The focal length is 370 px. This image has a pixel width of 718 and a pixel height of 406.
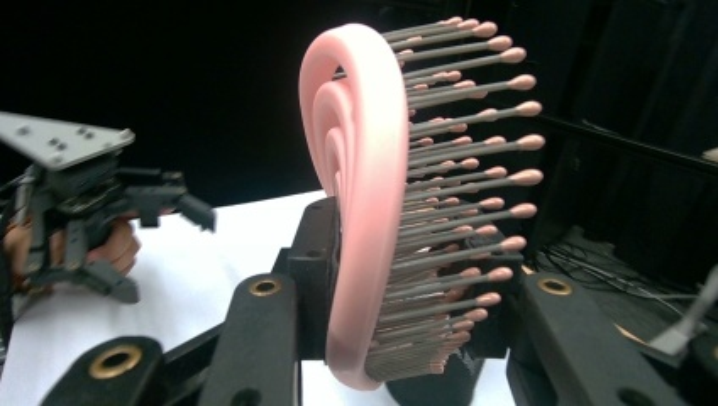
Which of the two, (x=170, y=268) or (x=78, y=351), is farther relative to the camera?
(x=170, y=268)

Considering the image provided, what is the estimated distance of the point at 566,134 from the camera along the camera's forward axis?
3.476ft

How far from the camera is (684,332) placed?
131.2 cm

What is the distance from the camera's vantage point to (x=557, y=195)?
1533 mm

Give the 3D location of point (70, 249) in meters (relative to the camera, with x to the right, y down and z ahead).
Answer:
(-0.217, 0.035, 0.275)

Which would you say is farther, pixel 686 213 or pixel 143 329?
pixel 686 213

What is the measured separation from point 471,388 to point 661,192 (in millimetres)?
1830

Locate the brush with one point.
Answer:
[359, 210]

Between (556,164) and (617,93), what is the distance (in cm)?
58.8

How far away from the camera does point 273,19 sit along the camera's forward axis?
1.004 m

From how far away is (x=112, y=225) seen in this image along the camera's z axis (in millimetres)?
331

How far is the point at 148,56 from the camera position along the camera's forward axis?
2.810 ft

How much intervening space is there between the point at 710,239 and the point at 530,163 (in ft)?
2.697

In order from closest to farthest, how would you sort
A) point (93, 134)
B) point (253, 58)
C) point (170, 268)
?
1. point (93, 134)
2. point (170, 268)
3. point (253, 58)

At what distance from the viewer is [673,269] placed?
164.2 cm

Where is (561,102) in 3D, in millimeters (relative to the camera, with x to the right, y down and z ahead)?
(830, -411, 1496)

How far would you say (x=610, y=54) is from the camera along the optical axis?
1.461m

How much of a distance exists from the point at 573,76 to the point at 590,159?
374mm
